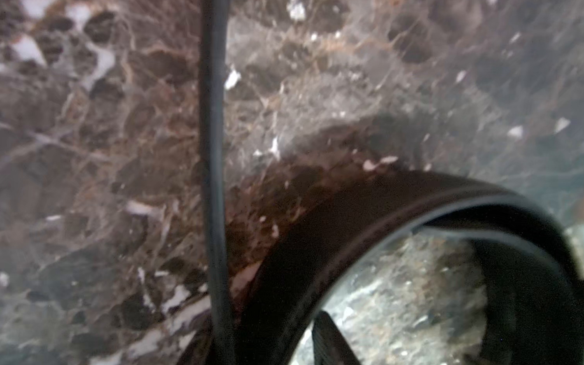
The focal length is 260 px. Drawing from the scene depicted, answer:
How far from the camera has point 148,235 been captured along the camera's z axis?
3.11 inches

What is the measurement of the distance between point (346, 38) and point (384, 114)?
2.9cm

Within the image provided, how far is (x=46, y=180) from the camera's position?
67mm

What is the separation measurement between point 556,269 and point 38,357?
0.18 m

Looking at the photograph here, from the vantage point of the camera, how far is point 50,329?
74 mm

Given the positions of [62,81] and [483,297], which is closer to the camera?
[62,81]

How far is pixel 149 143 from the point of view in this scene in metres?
0.07

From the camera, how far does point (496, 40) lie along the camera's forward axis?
11.2 centimetres

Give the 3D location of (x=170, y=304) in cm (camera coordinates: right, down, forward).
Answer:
(-4.2, 3.9, 8.6)

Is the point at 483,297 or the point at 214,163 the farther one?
the point at 483,297

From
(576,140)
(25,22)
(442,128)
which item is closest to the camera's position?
(25,22)

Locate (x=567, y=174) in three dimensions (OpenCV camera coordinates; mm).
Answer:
(135, -4, 144)

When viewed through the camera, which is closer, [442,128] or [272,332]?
[272,332]

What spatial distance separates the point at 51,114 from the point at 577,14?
0.20 m

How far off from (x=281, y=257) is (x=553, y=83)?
0.14 meters

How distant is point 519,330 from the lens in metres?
0.14

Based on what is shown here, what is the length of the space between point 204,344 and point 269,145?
0.196ft

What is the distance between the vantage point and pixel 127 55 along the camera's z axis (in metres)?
0.07

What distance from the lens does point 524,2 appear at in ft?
0.37

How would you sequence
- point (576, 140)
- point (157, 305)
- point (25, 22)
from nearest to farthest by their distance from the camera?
point (25, 22) < point (157, 305) < point (576, 140)

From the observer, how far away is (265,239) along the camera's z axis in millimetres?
93

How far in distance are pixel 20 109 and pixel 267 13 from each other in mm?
72

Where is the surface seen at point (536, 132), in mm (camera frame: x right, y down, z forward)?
(110, -21, 130)
